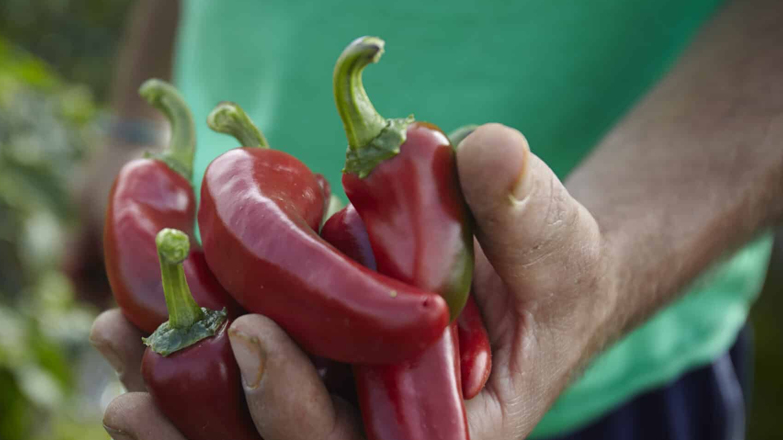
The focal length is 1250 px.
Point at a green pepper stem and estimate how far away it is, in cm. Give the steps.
Pixel: (355, 93)
Opposite edges: (357, 37), (357, 149)
Span in the image = 149 - 37 = 112 px
Physical span ≈ 3.1 cm
Depth = focal length · physical span / span in the image = 1250 · 3.1 / 112 = 34.6 cm
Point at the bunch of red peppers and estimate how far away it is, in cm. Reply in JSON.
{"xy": [311, 291], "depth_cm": 33.5}
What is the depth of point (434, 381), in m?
0.335
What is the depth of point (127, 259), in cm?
38.8
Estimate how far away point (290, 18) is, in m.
0.516
